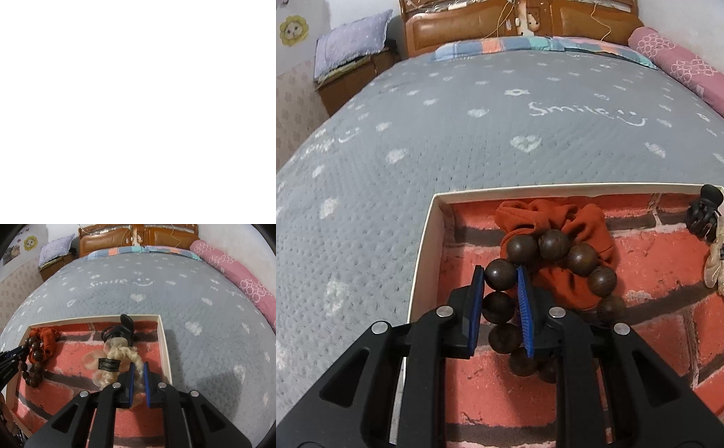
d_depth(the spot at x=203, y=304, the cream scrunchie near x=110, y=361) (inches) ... 5.1
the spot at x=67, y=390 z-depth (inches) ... 4.7
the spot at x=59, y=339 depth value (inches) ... 6.9
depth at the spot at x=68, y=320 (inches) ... 6.5
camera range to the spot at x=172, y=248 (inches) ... 33.2
